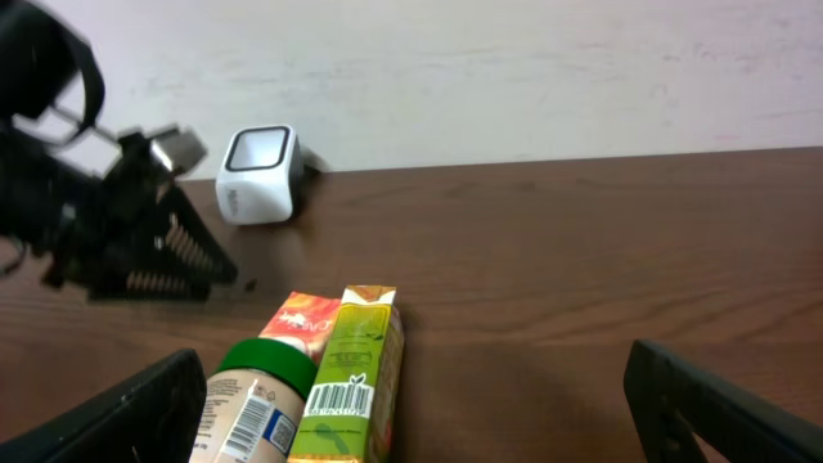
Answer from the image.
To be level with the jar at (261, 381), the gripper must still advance 3.9 inches.
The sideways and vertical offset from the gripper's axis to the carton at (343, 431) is 1.2 inches left and 4.0 inches down.
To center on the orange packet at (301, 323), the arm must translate left.
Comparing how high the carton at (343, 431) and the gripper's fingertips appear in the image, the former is lower.
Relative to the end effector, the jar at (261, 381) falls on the left.
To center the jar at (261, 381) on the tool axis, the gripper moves 3.1 inches left and 3.8 inches down.
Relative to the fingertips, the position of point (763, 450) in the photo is lower.
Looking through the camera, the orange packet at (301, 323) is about 11.4 inches away.
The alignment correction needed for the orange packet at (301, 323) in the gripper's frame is 3.0 inches left and 4.3 inches down.
